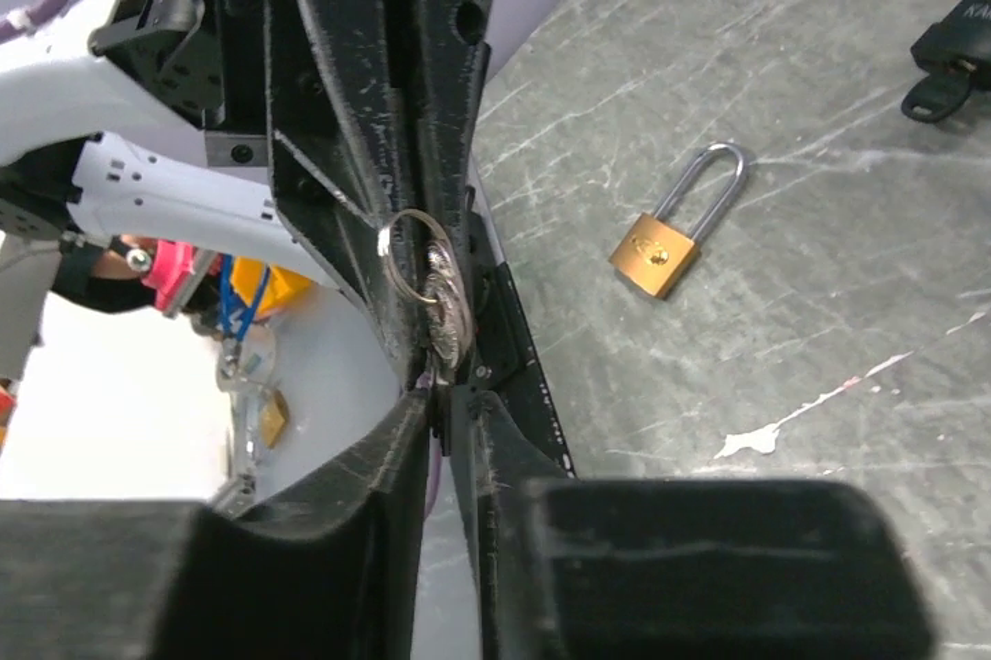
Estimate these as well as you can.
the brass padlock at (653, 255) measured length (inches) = 4.6
